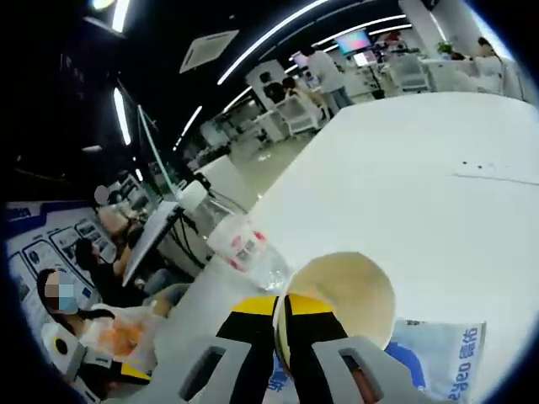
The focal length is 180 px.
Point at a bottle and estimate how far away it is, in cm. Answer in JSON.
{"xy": [229, 233], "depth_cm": 18.7}
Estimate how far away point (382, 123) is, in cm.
43.3
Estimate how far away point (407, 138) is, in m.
0.316
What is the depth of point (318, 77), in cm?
213.9
